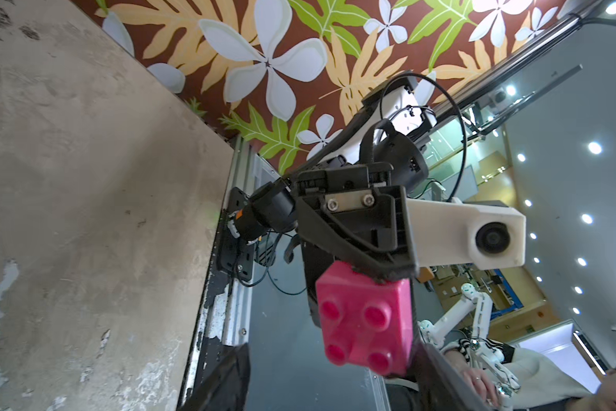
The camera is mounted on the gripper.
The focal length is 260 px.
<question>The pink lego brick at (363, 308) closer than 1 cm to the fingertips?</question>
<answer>no</answer>
